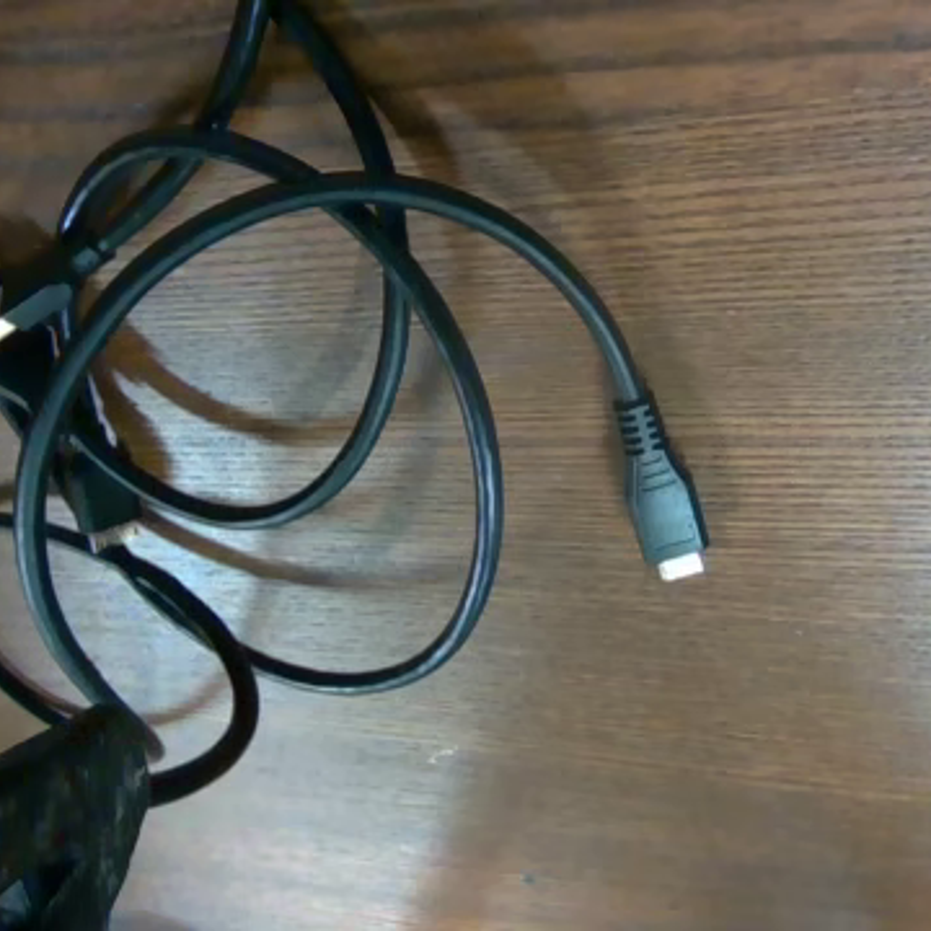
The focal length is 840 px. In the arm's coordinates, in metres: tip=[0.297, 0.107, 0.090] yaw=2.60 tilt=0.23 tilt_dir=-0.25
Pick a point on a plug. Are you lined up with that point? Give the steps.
Plug: at (658, 508)
Spot straight below the gripper: (657, 419)
Offset right in the picture: about 0.002 m
Offset up in the picture: about -0.019 m
Picture right, in the arm's axes = (cos(yaw), sin(yaw)) = (cos(2.60), sin(2.60)) = (-0.857, 0.516)
Picture up, in the arm's axes = (-sin(yaw), cos(yaw)) = (-0.516, -0.857)
Move = offset right * picture right + offset up * picture up = 0.002 * (-0.857, 0.516) + (-0.019) * (-0.516, -0.857) = (0.008, 0.017) m
New position = tip + move = (0.297, 0.107) + (0.008, 0.017) = (0.305, 0.124) m
Length of the move = sqrt(0.008^2 + 0.017^2) = 0.019 m
Lined up (within 0.02 m)? 0.019 < 0.02, so yes
